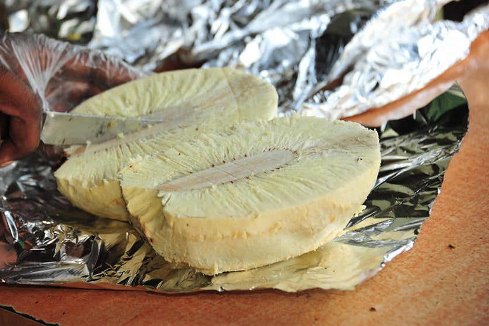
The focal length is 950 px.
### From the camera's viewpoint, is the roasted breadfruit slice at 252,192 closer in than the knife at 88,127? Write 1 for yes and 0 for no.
1

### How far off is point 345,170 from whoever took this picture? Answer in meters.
0.546 m

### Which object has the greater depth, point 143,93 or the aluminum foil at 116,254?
point 143,93

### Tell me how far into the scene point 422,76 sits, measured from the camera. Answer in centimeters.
77.0 cm

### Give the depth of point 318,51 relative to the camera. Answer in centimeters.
80.3 cm

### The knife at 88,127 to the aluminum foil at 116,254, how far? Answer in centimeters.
10.7 cm

